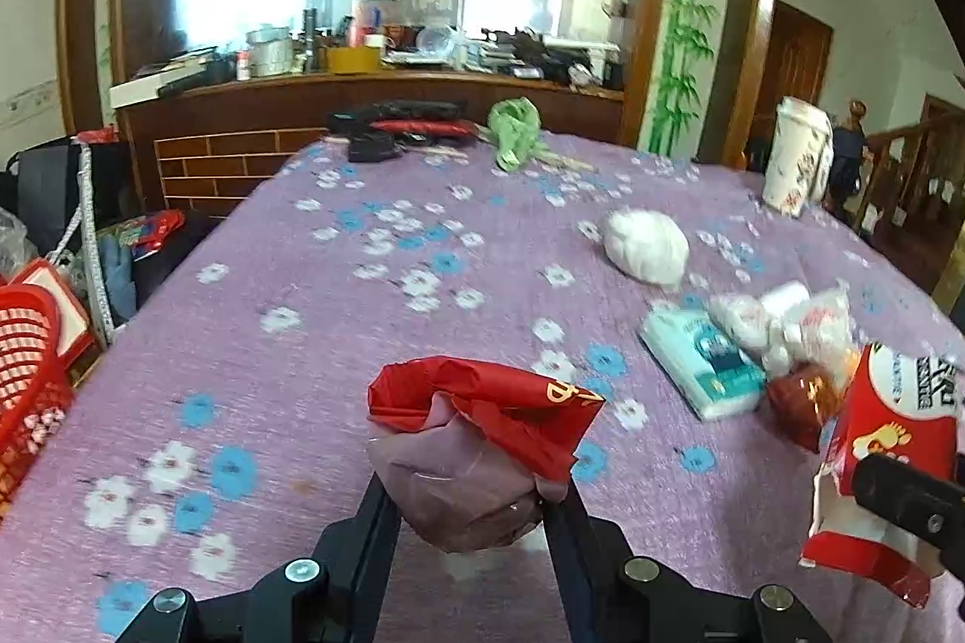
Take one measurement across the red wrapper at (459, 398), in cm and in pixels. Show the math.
Actual size ≈ 5.1 cm
Endpoints: (380, 372), (580, 439)
Size in pixels = √((580 − 380)² + (439 − 372)²) = 211 px
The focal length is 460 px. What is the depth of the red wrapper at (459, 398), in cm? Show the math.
Distance = focal length × actual size ÷ size in pixels = 460 × 5.1 ÷ 211 = 11.1 cm
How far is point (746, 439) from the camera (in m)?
0.212
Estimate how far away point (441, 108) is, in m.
0.549
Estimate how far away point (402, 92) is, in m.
0.749
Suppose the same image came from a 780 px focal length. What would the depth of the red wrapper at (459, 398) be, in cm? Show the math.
Distance = focal length × actual size ÷ size in pixels = 780 × 5.1 ÷ 211 = 18.9 cm
